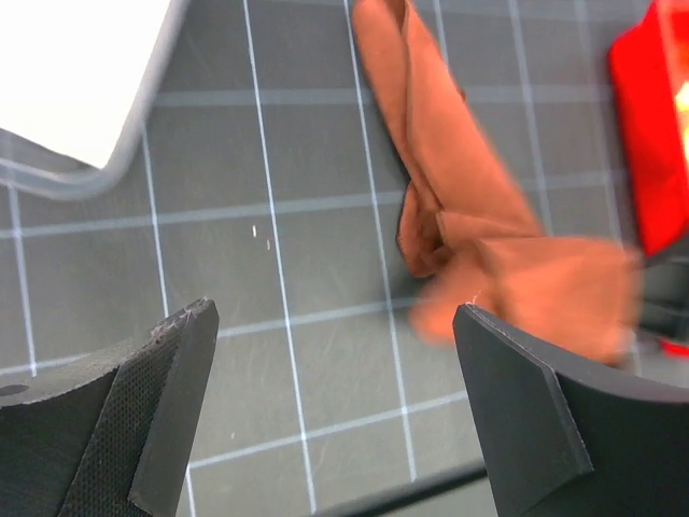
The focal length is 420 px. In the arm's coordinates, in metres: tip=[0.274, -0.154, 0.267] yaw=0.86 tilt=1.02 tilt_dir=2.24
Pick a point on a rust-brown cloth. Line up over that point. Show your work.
Rust-brown cloth: at (469, 232)
Where the gripper would land: (259, 311)
Offset right in the picture ≈ 0.196 m
Offset up in the picture ≈ 0.075 m
Picture right, in the arm's axes = (cos(yaw), sin(yaw)) = (cos(0.86), sin(0.86)) = (0.652, 0.758)
Picture up, in the arm's axes = (-sin(yaw), cos(yaw)) = (-0.758, 0.652)
Move = offset right × picture right + offset up × picture up = 0.196 × (0.652, 0.758) + 0.075 × (-0.758, 0.652) = (0.071, 0.197) m
Goal = tip + move = (0.274, -0.154) + (0.071, 0.197) = (0.345, 0.043) m
Length of the move = √(0.071² + 0.197²) = 0.209 m
Lined up to begin with (within 0.02 m)? 0.209 ≥ 0.02, so no
